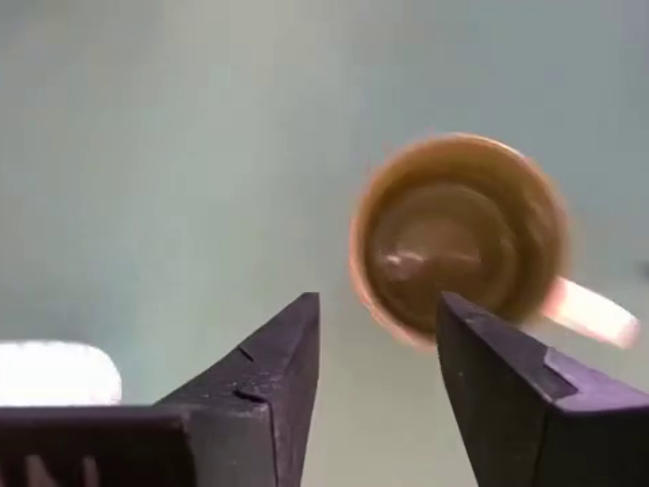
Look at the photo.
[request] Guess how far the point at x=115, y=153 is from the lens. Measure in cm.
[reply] 33.6 cm or so.
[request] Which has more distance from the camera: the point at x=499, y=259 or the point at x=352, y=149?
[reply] The point at x=352, y=149 is further away.
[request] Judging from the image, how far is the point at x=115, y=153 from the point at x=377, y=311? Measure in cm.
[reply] Roughly 24.8 cm.
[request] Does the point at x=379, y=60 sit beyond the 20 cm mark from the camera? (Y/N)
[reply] Y.
